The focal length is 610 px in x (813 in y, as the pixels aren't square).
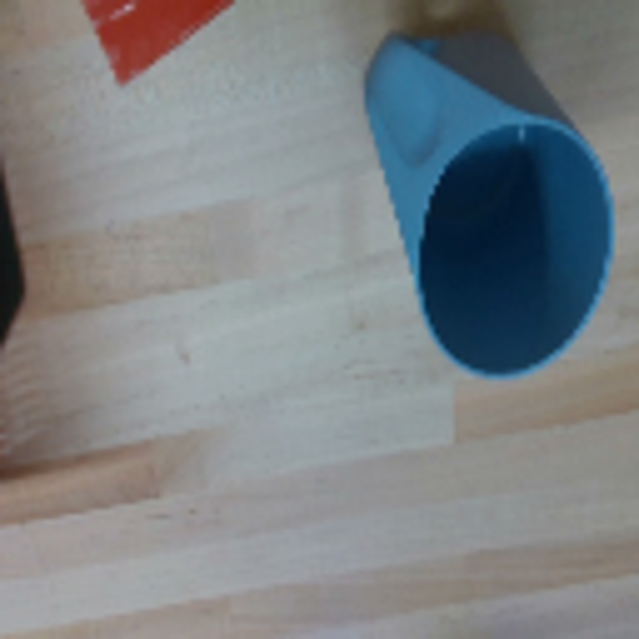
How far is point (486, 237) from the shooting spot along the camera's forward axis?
33.9cm

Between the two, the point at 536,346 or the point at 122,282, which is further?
the point at 122,282

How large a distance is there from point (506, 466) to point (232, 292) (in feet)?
0.659

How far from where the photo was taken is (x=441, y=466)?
41.0 cm

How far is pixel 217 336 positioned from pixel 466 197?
0.525 ft

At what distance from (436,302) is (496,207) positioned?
93 millimetres

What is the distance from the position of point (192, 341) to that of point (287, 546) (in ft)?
0.434

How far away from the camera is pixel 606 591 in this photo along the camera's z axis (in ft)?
1.479

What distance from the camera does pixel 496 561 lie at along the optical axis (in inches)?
17.28

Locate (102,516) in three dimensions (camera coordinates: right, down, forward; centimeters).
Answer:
(-14.6, 10.0, 41.7)

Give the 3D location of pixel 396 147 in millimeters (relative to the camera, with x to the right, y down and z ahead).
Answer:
(34, -57, 277)

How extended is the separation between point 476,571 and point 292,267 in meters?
0.218

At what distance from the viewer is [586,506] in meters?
0.425

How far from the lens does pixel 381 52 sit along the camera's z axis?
31.7 centimetres

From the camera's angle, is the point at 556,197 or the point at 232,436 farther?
the point at 232,436

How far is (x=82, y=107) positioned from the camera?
1.085ft

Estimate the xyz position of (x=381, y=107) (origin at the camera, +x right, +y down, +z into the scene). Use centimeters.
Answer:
(3.0, -7.6, 29.8)

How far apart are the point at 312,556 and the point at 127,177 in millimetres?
228

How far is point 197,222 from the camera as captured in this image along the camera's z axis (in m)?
0.352

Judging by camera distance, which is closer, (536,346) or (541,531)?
(536,346)

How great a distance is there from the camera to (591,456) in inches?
16.15
